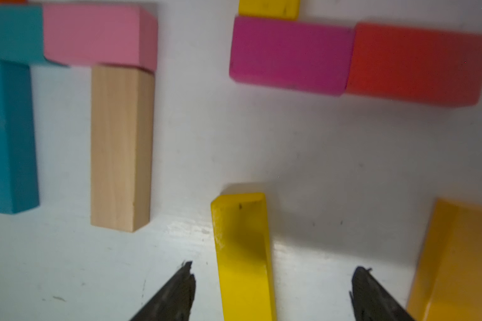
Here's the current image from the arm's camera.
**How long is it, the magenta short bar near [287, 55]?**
That's around 2.4in.

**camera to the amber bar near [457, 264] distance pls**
Roughly 4.2in.

